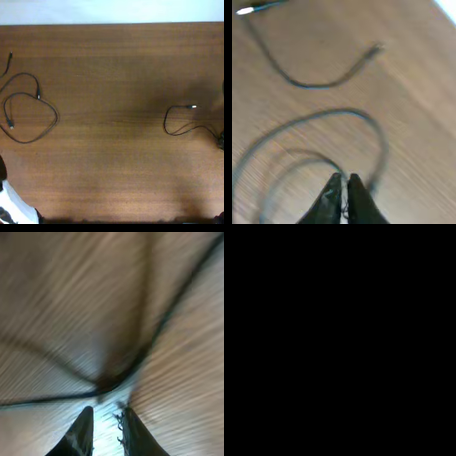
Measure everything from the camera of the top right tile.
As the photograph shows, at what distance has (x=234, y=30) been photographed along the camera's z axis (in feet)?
0.799

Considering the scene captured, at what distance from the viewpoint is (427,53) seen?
0.307 m

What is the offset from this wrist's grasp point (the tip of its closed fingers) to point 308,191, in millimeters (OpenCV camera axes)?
(-47, 68, 165)

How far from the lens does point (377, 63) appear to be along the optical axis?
287 millimetres

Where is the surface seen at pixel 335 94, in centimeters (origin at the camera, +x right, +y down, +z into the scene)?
(-1.1, -2.4, 27.1)

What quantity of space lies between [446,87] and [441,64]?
0.123ft

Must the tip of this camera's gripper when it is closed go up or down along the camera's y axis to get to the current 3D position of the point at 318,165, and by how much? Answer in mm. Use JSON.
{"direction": "down", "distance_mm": 35}

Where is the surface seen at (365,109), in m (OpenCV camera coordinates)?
(0.030, -0.003, 0.281)

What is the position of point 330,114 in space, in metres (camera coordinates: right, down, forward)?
(-0.018, 0.004, 0.269)

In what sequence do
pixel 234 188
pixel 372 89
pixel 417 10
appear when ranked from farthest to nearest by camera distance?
pixel 417 10
pixel 372 89
pixel 234 188

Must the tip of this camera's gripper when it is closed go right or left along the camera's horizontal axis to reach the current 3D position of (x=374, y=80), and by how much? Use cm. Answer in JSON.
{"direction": "right", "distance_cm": 4.1}

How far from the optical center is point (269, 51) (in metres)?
0.253

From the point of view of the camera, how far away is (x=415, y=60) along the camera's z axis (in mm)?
302

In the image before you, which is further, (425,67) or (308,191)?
(425,67)

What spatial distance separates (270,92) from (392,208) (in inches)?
9.10

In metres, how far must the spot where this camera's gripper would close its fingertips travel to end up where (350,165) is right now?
0.183

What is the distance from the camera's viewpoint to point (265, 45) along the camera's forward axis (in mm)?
252

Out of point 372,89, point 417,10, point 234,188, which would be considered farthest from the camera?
point 417,10

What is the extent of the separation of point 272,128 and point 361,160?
0.409ft

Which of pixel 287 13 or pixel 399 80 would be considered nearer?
pixel 287 13

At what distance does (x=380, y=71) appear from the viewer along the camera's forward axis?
287 millimetres

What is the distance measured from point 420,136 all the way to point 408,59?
0.384ft

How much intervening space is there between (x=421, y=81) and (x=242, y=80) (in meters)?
0.247

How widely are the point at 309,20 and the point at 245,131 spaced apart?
0.532 ft

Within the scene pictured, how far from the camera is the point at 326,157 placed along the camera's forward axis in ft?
0.873

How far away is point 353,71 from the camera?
278mm
